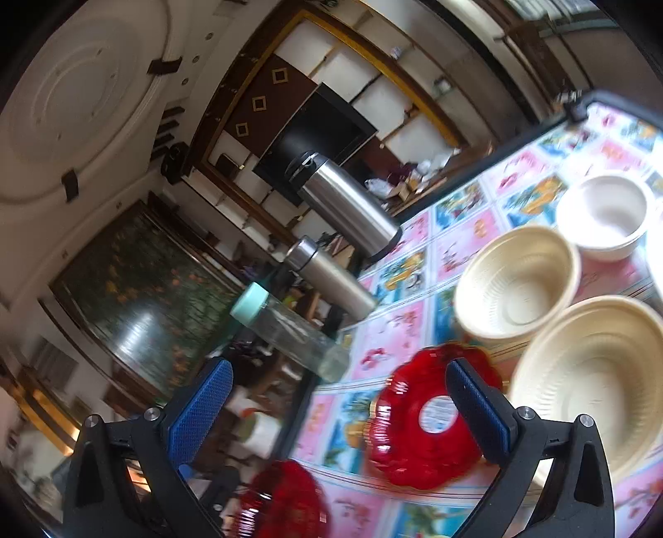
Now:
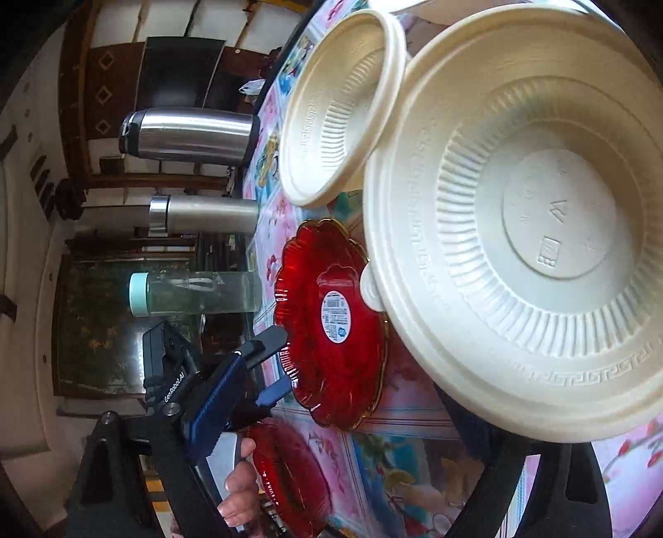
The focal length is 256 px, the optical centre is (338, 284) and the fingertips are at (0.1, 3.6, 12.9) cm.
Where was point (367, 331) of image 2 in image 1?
[467, 429]
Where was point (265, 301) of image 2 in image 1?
[349, 379]
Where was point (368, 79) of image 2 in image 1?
[528, 269]
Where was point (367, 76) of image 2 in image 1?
[529, 267]
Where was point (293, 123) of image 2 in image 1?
[472, 271]
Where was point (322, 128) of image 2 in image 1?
[486, 285]
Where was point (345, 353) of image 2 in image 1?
[434, 442]
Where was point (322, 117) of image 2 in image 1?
[489, 277]
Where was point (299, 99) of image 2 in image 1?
[484, 256]
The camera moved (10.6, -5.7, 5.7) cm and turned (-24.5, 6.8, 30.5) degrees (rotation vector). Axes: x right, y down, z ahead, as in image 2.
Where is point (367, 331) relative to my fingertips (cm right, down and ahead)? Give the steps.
Same point in image 1: (467, 429)
Lens distortion: too large to triangulate
Depth by eye ≈ 17.3 cm
Right of the camera = (x - centre x) * depth / focal length = (367 - 338) * 17.3 / 256 = 2.0 cm
Down from the camera = (y - centre y) * depth / focal length = (331 - 284) * 17.3 / 256 = 3.2 cm
From the fingertips = (right, down, depth) - fingertips = (2.0, 3.2, 17.3) - (0.1, 3.6, 12.9) = (1.9, -0.4, 4.4) cm
Would the fingertips close on that exact spot? no
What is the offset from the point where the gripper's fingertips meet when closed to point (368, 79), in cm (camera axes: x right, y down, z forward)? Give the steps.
Same point in image 1: (528, 269)
Lens distortion: too large to triangulate
Depth by eye ≈ 14.4 cm
Right of the camera ≈ 2.2 cm
Down from the camera ≈ -15.4 cm
From the fingertips = (right, down, depth) - fingertips = (2.2, -15.4, 14.4) - (0.1, 3.6, 12.9) = (2.1, -19.0, 1.5) cm
Would the fingertips close on that exact spot? no
